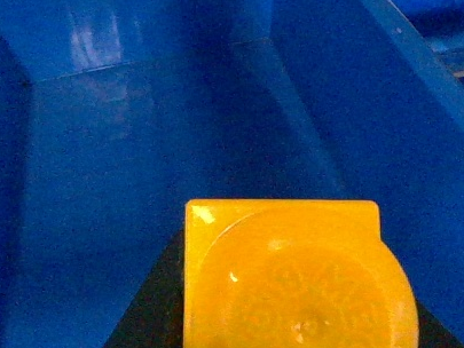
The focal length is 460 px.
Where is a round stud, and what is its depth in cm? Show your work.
Pixel: (299, 313)
Edge pixels: (183, 304), (416, 304)
Apparent size = 416 - 183 = 233 px
Actual size: about 3.3 cm
Distance = focal length * actual size / apparent size = 460 * 3.3 / 233 = 6.5 cm
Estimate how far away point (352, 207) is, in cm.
7.5
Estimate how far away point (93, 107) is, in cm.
51.9
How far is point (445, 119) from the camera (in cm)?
25.6
